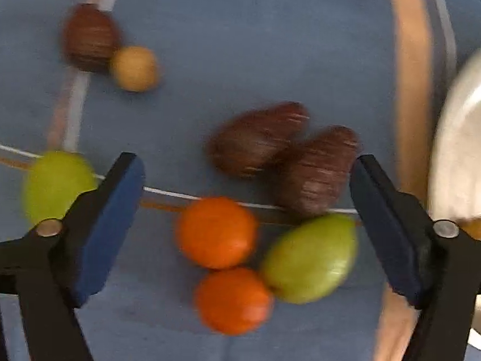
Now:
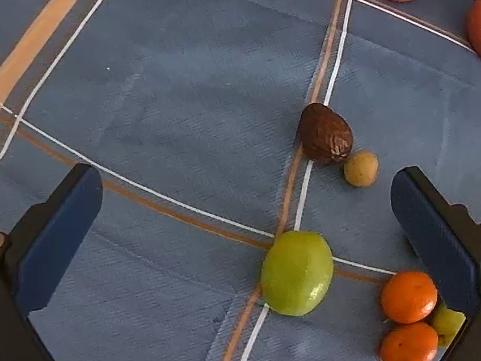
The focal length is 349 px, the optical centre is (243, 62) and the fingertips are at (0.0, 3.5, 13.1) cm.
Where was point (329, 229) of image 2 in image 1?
[107, 147]
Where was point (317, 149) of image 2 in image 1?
[73, 54]
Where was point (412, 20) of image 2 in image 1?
out of view
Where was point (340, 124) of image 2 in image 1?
[93, 20]
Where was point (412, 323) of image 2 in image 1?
[226, 268]
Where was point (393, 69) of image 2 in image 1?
out of view
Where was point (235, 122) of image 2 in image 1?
[14, 44]
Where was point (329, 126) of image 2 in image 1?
[78, 26]
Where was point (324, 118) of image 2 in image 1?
[77, 18]
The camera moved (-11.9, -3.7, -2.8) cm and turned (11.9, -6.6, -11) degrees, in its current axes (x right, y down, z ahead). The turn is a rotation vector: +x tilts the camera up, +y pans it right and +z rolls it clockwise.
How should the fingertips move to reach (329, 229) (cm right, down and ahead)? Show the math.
Match in image 1: (107, 147)
Lens distortion: too large to triangulate
Depth ≈ 19.9 cm
Right of the camera ≈ 5.5 cm
Down from the camera ≈ 10.6 cm
From the fingertips = (right, down, depth) − fingertips = (5.5, 10.6, 19.9) − (0.0, 3.5, 13.1) = (5.5, 7.1, 6.8) cm
Would closing now pinch that exact spot? no
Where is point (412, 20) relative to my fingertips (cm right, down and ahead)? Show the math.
Match in image 1: out of view, so can't triangulate
Depth ≈ 30.6 cm
Right of the camera ≈ 16.3 cm
Down from the camera ≈ -4.1 cm
From the fingertips = (right, down, depth) − fingertips = (16.3, -4.1, 30.6) − (0.0, 3.5, 13.1) = (16.3, -7.6, 17.5) cm
Would closing now pinch that exact spot? no
